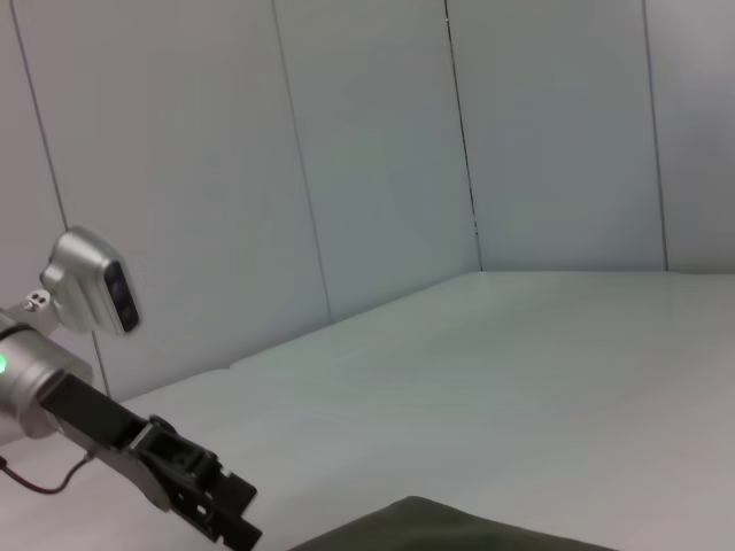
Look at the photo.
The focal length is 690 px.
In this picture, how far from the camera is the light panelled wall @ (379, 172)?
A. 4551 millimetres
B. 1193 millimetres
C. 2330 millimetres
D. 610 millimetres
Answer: B.
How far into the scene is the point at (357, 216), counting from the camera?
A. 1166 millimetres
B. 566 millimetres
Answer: A.
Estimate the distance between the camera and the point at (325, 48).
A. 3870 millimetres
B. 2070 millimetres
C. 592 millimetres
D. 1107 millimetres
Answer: D.
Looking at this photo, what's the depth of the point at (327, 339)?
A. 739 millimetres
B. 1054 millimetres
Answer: B.
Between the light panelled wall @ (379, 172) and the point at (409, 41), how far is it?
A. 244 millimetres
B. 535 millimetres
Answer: A.
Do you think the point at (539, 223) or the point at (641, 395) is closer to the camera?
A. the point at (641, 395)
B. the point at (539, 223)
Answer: A.
